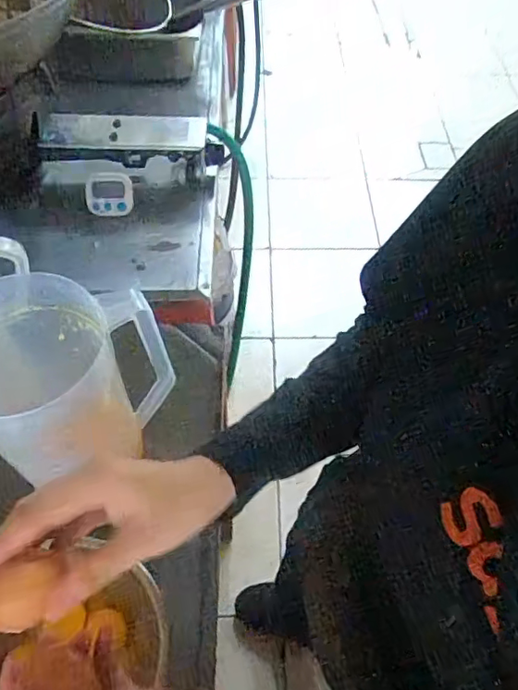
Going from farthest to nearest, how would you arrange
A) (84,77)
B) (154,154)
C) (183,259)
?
1. (84,77)
2. (154,154)
3. (183,259)

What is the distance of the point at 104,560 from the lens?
1.049ft

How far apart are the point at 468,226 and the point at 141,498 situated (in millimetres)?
267

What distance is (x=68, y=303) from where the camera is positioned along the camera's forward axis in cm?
46.3

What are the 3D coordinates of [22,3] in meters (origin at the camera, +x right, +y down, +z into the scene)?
(-0.420, -0.607, 0.967)

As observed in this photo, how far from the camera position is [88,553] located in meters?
0.316

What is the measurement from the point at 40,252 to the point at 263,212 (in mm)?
1386

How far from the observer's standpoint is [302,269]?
187.5cm

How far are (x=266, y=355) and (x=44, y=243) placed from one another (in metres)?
0.975

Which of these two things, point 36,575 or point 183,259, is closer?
point 36,575

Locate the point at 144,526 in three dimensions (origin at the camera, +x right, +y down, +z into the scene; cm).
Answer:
(-7.0, 11.2, 33.4)

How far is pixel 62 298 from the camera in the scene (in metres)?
0.459

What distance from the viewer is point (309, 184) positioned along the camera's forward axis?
6.882ft

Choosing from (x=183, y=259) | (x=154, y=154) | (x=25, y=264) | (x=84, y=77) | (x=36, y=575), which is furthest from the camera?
(x=84, y=77)

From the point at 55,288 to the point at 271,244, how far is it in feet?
5.015

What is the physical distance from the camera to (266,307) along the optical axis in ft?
5.808

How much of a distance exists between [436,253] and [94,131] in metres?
0.636

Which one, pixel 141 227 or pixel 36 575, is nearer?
pixel 36 575

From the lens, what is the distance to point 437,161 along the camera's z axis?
2287mm

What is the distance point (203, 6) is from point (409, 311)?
869mm

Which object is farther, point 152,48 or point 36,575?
point 152,48

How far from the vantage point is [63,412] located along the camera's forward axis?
527 millimetres

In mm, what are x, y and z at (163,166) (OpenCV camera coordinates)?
(-149, -279, 848)
